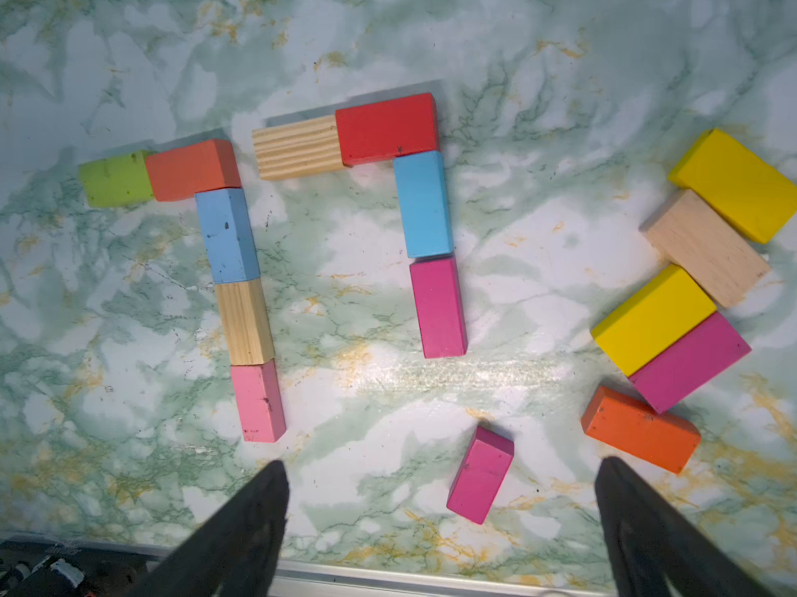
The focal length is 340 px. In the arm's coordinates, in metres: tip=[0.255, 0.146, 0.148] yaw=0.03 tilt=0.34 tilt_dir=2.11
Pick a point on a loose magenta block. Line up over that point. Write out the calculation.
Loose magenta block: pixel (479, 475)
Where the gripper would land: (470, 327)
Gap right in the image ≈ 0.010 m
Gap up in the image ≈ -0.095 m
Image right, in the arm's axes = (cos(yaw), sin(yaw)) = (cos(0.03), sin(0.03)) = (1.000, 0.030)
Image up, in the arm's axes = (-sin(yaw), cos(yaw)) = (-0.030, 1.000)
Move = gap right × image right + gap up × image up = 0.010 × (1.000, 0.030) + (-0.095) × (-0.030, 1.000) = (0.013, -0.095) m
New position = tip + move = (0.255, 0.146) + (0.013, -0.095) = (0.268, 0.051) m
Distance to move = √(0.013² + (-0.095)²) = 0.096 m
Lined up before the move (within 0.02 m)? 0.096 ≥ 0.02, so no
